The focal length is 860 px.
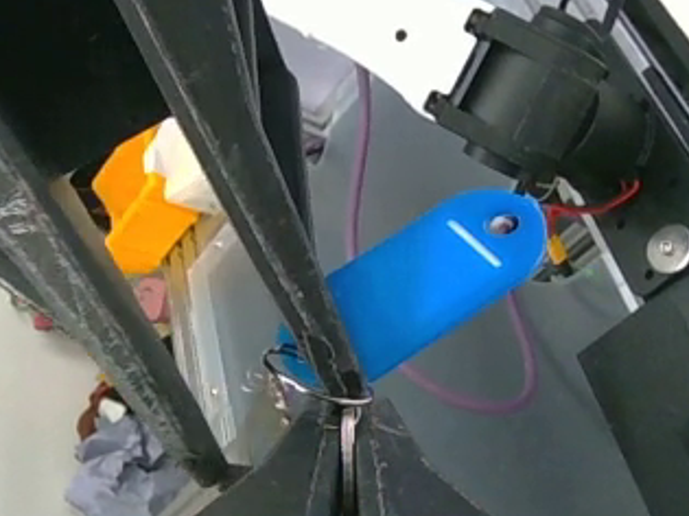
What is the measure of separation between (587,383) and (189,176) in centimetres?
50.1

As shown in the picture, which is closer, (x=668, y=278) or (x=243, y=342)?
(x=668, y=278)

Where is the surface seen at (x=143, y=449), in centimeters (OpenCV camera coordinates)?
(-56.0, 53.4, 238.7)

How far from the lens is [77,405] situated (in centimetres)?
263.0

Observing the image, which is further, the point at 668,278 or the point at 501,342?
the point at 501,342

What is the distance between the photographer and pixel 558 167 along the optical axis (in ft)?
1.565

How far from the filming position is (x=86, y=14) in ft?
0.507

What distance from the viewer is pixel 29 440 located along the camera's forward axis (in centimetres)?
246.4

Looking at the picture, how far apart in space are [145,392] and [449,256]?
54 millimetres

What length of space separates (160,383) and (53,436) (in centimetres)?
258.7

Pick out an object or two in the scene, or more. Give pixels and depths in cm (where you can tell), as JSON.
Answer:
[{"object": "thin silver key", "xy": [348, 460]}, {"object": "blue tag", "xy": [434, 278], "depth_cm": 14.1}]

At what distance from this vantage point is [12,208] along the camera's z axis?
0.117 meters

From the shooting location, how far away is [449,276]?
0.141 metres

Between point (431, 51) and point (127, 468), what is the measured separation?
2111 millimetres

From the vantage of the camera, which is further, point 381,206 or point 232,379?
point 232,379

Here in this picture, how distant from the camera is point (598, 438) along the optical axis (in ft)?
1.677

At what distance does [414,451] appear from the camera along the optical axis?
0.110 metres

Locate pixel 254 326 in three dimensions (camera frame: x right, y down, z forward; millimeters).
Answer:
(-88, 68, 848)
